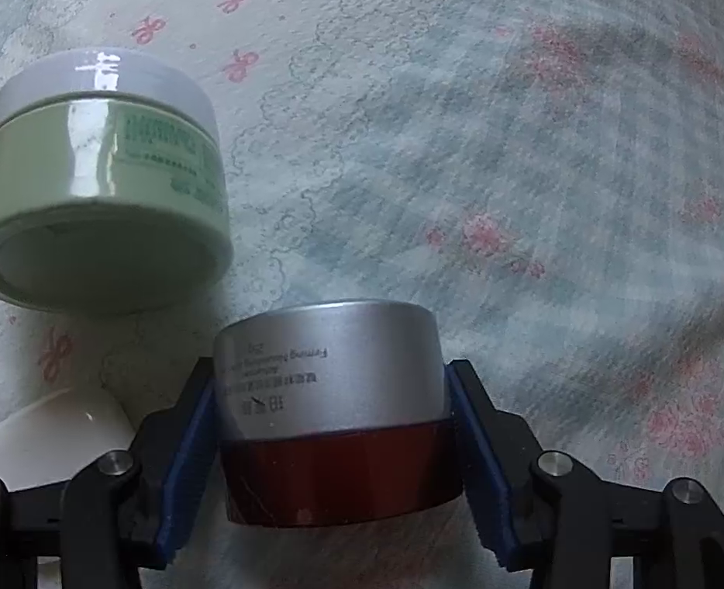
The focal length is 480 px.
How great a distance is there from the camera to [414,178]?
0.487 feet

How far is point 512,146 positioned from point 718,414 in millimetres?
124

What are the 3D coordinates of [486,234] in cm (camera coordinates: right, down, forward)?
(3.9, -1.8, 14.5)

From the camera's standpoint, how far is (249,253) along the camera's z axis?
0.137m

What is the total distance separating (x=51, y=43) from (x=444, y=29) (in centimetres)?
17.3

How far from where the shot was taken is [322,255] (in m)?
0.139

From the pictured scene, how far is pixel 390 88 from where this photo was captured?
6.28 inches

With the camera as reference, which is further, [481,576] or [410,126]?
[410,126]

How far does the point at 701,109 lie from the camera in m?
0.183

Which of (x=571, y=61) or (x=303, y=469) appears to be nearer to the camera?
(x=303, y=469)

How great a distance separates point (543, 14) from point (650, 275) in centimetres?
13.1

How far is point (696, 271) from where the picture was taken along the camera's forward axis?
0.479 feet

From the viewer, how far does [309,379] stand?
0.084 m

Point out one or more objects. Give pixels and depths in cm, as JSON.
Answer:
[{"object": "red jar", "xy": [335, 419], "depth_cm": 8.1}]

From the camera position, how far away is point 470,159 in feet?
0.501

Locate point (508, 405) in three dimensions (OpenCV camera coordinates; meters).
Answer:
(0.041, 0.032, 0.127)

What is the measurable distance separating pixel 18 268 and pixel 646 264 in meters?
0.188

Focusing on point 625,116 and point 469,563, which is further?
point 625,116
